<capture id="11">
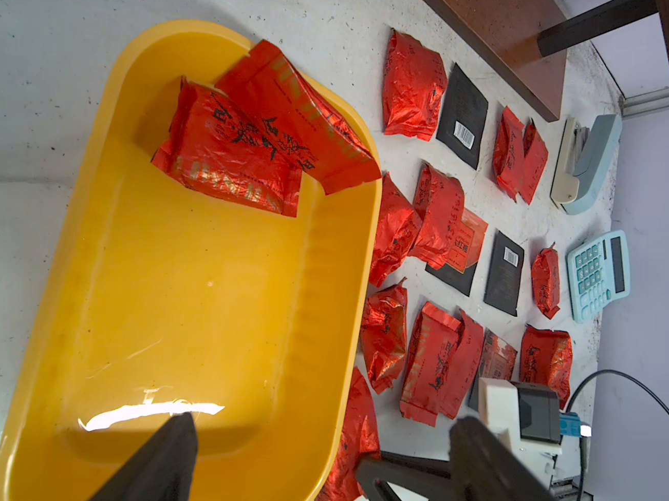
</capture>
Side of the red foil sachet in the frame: left.
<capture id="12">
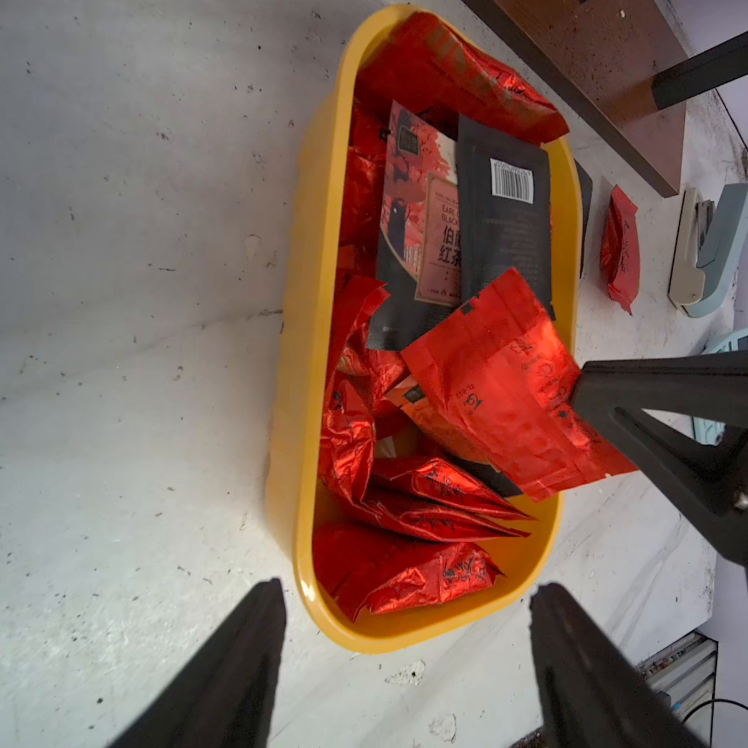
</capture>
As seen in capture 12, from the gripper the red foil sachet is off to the right.
